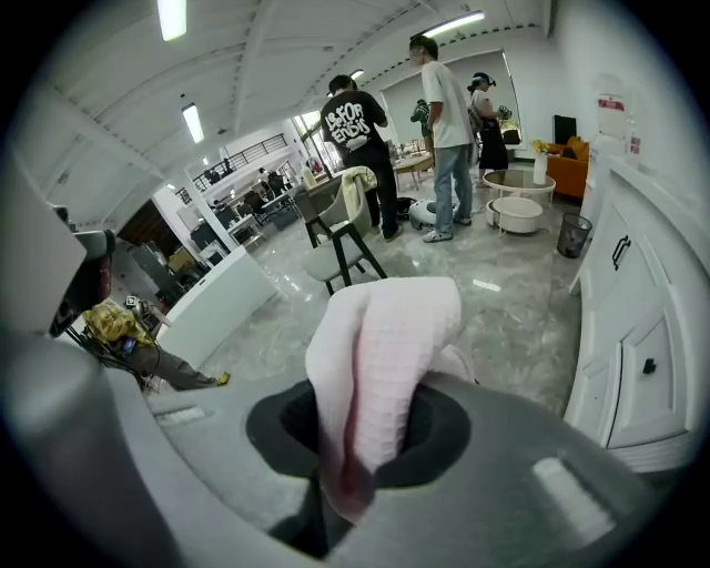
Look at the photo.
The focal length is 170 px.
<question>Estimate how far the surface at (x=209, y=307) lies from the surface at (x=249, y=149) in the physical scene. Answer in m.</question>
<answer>Around 5.244 meters.</answer>
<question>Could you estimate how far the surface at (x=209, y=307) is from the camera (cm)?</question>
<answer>Around 143.1 centimeters.</answer>
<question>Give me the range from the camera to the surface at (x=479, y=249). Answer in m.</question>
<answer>Around 1.209 meters.</answer>
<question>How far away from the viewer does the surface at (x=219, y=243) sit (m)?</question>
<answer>Around 3.477 meters.</answer>
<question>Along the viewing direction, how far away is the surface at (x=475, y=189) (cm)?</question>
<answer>Around 205.3 centimeters.</answer>
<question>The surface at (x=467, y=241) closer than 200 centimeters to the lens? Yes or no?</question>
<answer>Yes.</answer>
